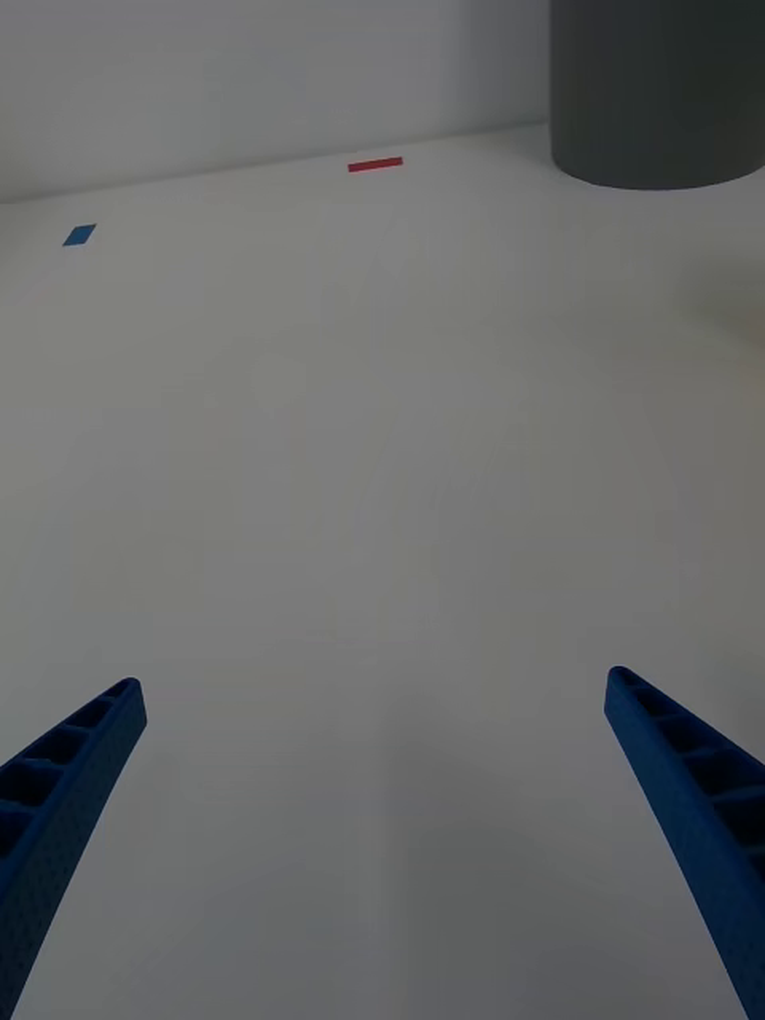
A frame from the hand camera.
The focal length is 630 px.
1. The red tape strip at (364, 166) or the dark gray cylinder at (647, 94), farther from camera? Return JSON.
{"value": "red tape strip"}
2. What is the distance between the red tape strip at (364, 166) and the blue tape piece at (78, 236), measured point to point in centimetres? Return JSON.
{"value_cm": 23.7}
